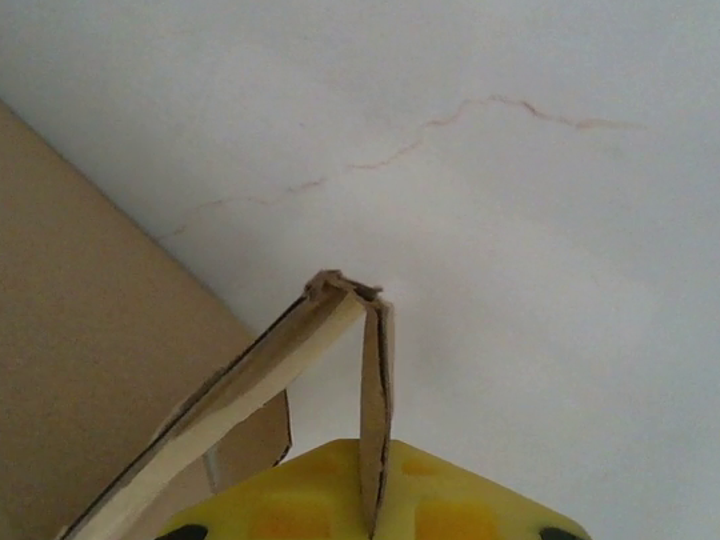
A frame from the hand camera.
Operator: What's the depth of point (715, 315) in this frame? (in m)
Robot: 0.223 meters
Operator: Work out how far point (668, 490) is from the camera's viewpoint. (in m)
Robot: 0.227 meters
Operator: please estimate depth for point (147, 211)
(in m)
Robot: 0.235 meters
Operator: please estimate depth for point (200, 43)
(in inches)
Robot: 9.1 inches
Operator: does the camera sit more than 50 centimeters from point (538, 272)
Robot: no
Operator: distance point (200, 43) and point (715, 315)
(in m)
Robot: 0.254 meters
